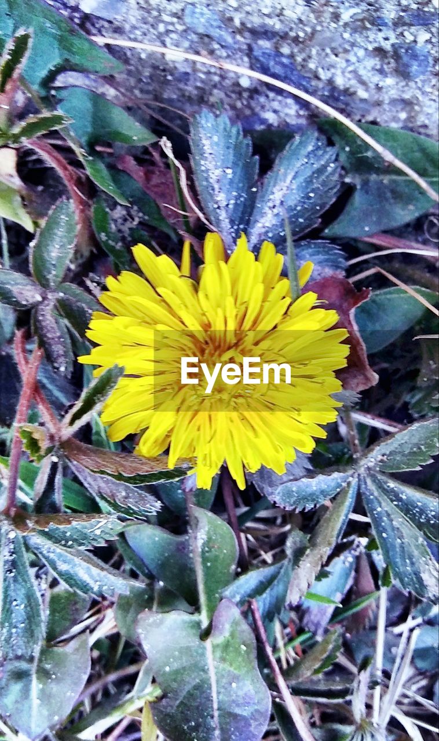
width across the clover-like leaf at (x=223, y=172):
1.0 cm
the dandelion flower at (x=216, y=336) aperture needed:
3.5 cm
the dandelion flower at (x=216, y=336) z distance from camera:
11.2 cm
